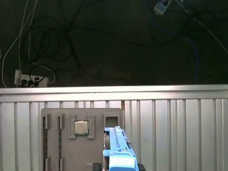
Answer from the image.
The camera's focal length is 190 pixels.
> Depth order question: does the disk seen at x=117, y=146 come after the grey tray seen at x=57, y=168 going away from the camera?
No
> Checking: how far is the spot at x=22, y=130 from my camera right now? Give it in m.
0.479 m
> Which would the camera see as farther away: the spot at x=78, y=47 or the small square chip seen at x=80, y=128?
The spot at x=78, y=47
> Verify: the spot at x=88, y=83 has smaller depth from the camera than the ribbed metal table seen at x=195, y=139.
No
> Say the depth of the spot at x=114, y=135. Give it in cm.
20.1 cm
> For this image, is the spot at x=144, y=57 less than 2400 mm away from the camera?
Yes
